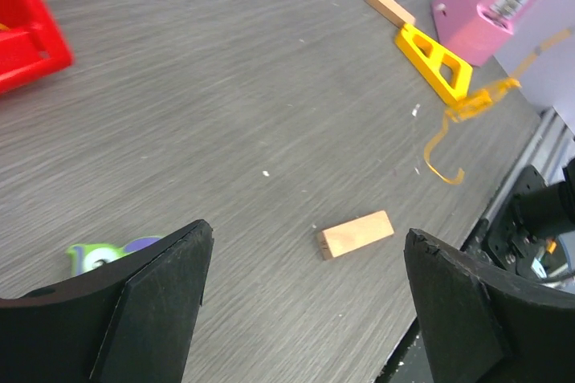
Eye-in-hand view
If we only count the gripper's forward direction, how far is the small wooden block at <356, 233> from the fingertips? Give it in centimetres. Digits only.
8.9
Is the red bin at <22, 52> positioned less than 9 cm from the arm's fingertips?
Nope
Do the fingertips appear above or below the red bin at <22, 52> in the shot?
Below
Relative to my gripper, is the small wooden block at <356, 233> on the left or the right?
right
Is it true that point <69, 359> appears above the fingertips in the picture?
Nope
